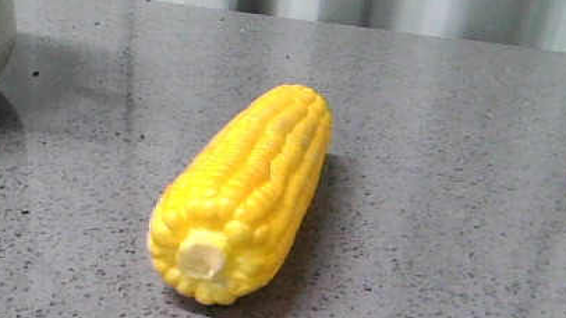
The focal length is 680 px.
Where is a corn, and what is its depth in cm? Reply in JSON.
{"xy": [225, 222], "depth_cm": 22.0}
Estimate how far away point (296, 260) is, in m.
0.276
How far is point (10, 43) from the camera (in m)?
0.391
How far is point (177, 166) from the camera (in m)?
0.347
